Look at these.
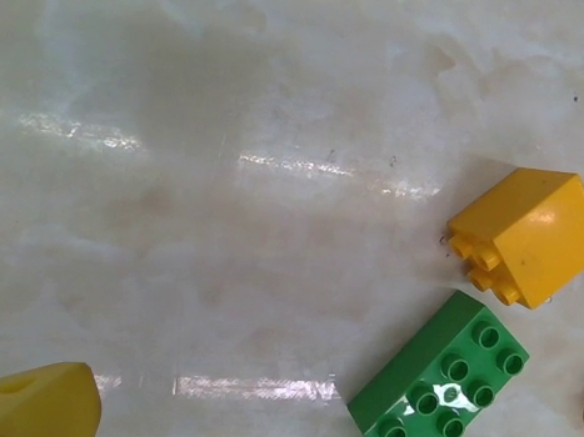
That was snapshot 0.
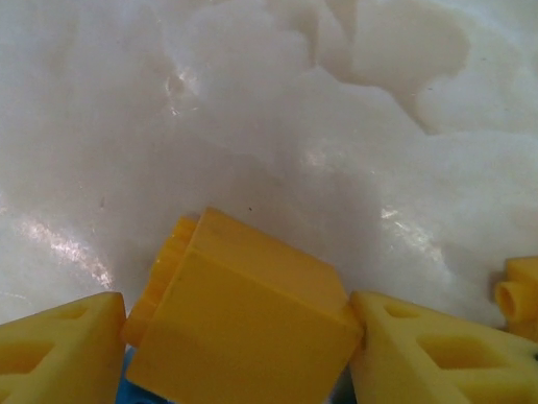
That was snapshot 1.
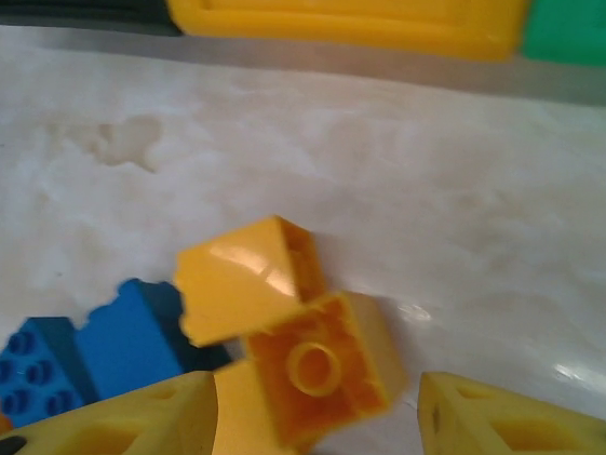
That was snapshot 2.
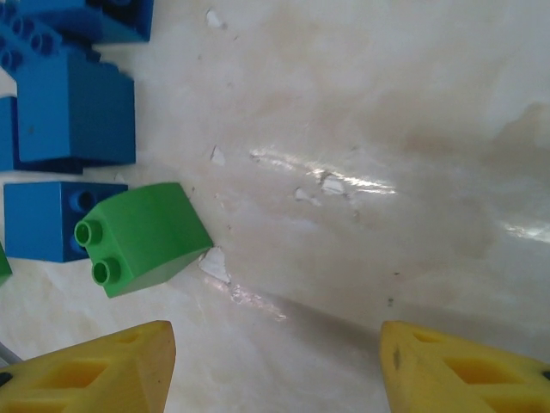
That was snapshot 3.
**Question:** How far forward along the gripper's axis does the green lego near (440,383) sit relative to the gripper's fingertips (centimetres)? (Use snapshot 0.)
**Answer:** approx. 6.2 centimetres

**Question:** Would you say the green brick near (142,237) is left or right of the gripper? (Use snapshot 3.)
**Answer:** left

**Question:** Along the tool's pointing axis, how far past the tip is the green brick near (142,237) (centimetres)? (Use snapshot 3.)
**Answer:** approx. 3.7 centimetres

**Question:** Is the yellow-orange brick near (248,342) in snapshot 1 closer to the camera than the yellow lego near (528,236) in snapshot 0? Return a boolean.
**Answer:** true

